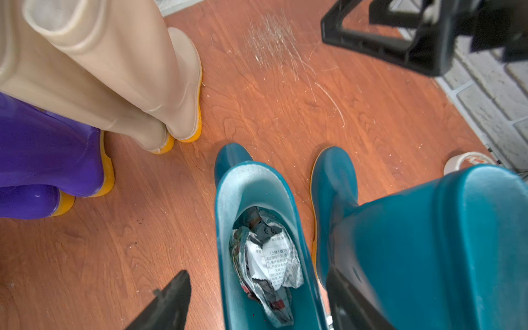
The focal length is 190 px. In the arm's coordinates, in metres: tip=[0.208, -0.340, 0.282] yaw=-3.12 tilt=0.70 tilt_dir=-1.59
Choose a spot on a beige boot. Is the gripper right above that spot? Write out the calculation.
Beige boot: at (114, 37)
Going straight down, the gripper lands at: (255, 233)
Offset right in the picture ≈ -0.115 m
Offset up in the picture ≈ 0.160 m
Picture right, in the arm's axes = (cos(yaw), sin(yaw)) = (cos(-3.12), sin(-3.12)) = (-1.000, -0.022)
Picture up, in the arm's axes = (-sin(yaw), cos(yaw)) = (0.022, -1.000)
Move = offset right · picture right + offset up · picture up = -0.115 · (-1.000, -0.022) + 0.160 · (0.022, -1.000) = (0.119, -0.157) m
New position = tip + move = (0.208, -0.340) + (0.119, -0.157) = (0.327, -0.497) m
Length of the move = √(0.119² + (-0.157)²) = 0.197 m
Lined up (within 0.02 m)? 0.197 ≥ 0.02, so no
